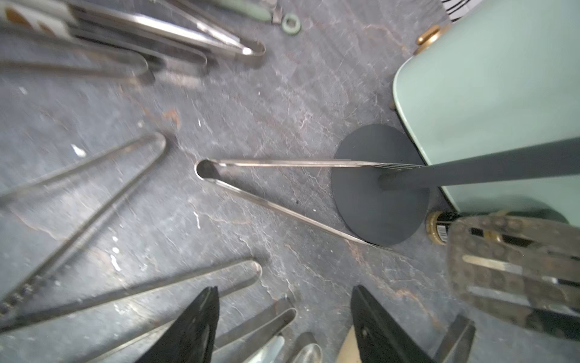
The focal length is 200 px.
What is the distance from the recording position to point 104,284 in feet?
0.57

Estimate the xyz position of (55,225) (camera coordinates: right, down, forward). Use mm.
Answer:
(-193, 35, 170)

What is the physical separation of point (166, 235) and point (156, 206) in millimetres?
27

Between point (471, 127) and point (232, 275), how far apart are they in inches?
10.46

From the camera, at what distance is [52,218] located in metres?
0.17

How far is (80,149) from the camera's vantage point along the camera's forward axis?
0.18m

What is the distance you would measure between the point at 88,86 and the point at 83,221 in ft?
0.38

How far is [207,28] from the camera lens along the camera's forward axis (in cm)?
21.9

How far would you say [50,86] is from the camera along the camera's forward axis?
180mm

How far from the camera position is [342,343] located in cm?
22.0

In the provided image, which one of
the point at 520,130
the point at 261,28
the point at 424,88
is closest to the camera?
the point at 520,130

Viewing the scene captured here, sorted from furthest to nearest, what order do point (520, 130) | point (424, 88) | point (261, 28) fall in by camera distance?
point (261, 28) → point (424, 88) → point (520, 130)

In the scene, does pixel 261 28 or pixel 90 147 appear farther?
pixel 261 28

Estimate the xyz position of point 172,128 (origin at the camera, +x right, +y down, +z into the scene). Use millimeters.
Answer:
(-111, -48, 201)

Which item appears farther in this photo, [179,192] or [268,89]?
[268,89]

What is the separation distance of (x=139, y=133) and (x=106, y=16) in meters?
0.10

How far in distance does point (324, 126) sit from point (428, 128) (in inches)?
4.55

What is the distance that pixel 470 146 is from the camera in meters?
0.20

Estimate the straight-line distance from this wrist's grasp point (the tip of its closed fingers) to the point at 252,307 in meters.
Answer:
0.13

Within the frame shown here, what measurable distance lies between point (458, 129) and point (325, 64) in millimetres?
159

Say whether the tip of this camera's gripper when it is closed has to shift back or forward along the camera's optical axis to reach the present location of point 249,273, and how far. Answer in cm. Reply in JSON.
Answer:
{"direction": "forward", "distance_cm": 10.5}

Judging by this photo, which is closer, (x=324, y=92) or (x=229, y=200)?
(x=229, y=200)

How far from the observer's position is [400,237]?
0.813 feet

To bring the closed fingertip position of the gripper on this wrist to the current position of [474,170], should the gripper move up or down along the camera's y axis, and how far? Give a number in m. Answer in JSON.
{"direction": "up", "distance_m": 0.058}

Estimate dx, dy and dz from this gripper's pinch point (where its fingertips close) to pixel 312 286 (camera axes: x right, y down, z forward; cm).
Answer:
(3.0, 5.5, 12.3)

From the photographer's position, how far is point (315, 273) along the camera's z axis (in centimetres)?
22.1

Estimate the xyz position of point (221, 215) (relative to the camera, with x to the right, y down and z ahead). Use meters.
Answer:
(-0.062, 0.033, 0.204)
